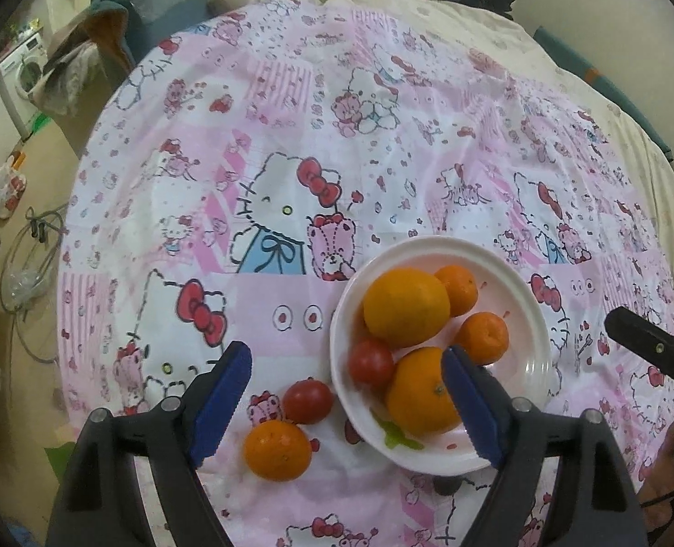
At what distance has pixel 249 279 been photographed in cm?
20.3

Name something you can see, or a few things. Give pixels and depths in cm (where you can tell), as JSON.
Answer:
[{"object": "cream quilt", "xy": [458, 20]}, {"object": "white plate", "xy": [533, 367], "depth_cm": 19.7}, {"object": "biggest", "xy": [406, 308], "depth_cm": 17.6}, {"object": "cloth", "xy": [297, 139], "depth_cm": 27.8}, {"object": "washing machine", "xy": [21, 72]}, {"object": "orange", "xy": [278, 449], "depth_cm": 14.1}]

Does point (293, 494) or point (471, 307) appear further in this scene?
point (471, 307)

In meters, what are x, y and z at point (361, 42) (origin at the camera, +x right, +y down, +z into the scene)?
(0.037, -0.385, 0.350)

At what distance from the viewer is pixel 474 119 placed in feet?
1.114

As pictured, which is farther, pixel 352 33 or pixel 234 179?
pixel 352 33

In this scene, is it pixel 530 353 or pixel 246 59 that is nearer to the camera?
pixel 530 353

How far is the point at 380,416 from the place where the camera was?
180 mm

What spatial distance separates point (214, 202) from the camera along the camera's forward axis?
220mm

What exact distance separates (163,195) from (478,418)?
259mm

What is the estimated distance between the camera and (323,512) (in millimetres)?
145

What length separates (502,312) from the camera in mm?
232

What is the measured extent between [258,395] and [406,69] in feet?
1.729

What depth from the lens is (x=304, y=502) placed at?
0.147 metres

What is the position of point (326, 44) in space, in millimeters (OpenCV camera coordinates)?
(-22, -381, 353)

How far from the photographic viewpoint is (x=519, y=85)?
472mm

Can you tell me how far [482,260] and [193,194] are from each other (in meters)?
0.267

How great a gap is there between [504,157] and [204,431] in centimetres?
43.5
